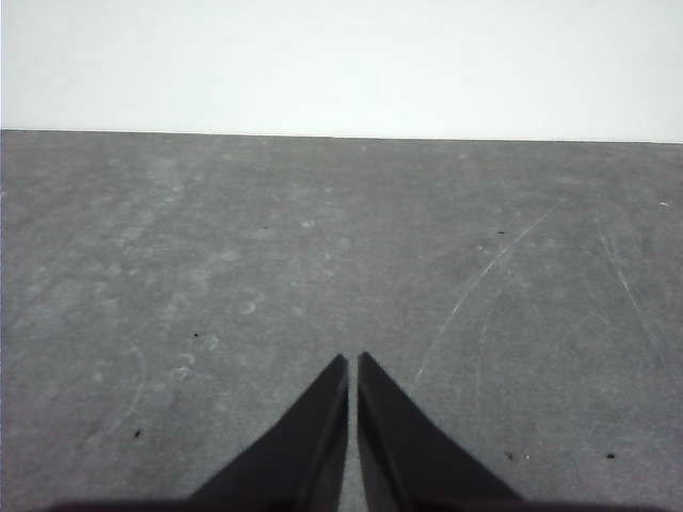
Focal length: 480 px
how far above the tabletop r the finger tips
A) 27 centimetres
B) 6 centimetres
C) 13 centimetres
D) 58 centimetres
C)
